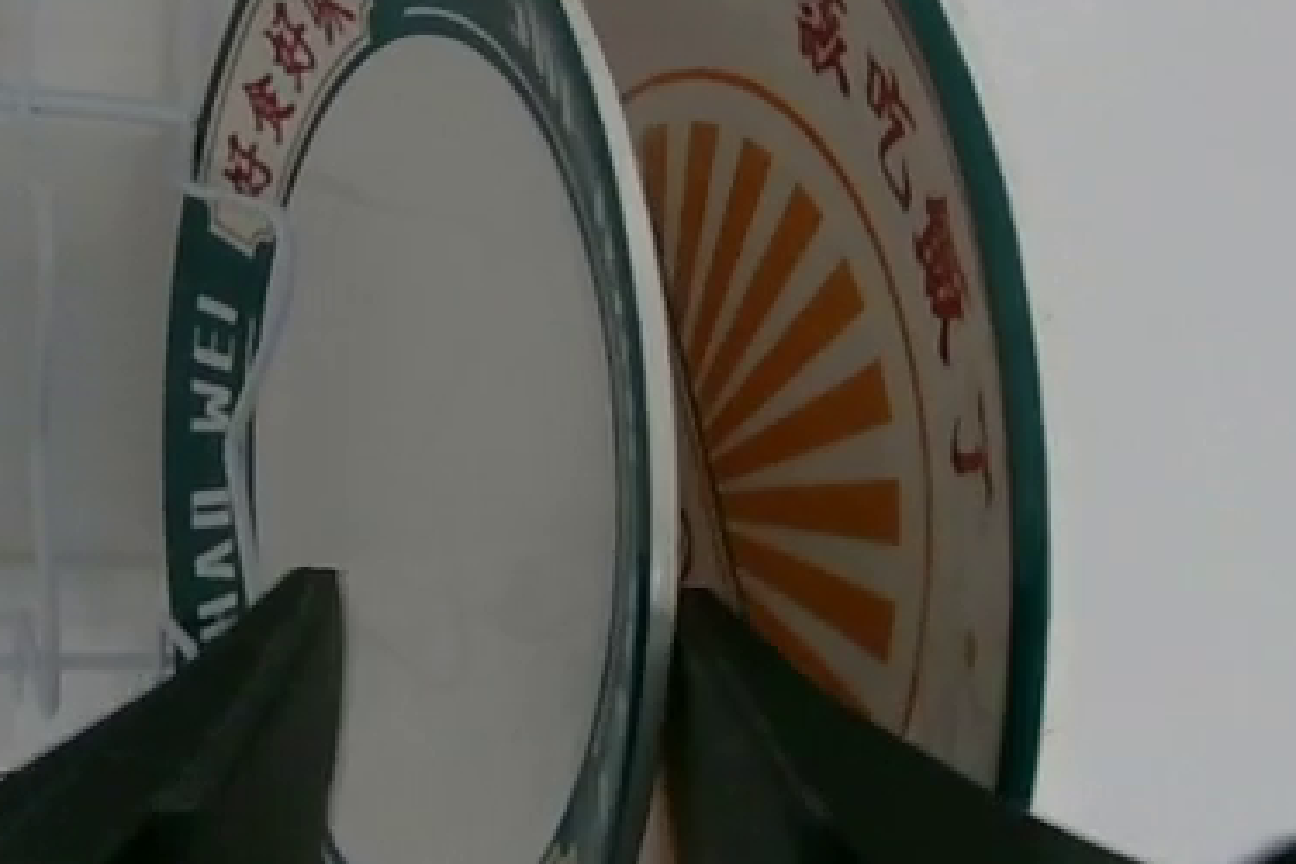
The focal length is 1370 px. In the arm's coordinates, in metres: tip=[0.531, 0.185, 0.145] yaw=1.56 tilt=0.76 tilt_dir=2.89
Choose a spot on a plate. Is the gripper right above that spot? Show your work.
Plate: at (423, 381)
Going straight down, the gripper lands at: (417, 531)
Offset right in the picture ~ 0.002 m
Offset up in the picture ~ 0.021 m
Picture right, in the arm's axes = (cos(yaw), sin(yaw)) = (cos(1.56), sin(1.56)) = (0.011, 1.000)
Picture up, in the arm's axes = (-sin(yaw), cos(yaw)) = (-1.000, 0.011)
Move = offset right * picture right + offset up * picture up = 0.002 * (0.011, 1.000) + 0.021 * (-1.000, 0.011) = (-0.021, 0.002) m
Goal = tip + move = (0.531, 0.185) + (-0.021, 0.002) = (0.510, 0.187) m
Length of the move = sqrt((-0.021)**2 + 0.002**2) = 0.021 m
Lined up (within 0.02 m)? 0.021 >= 0.02, so no
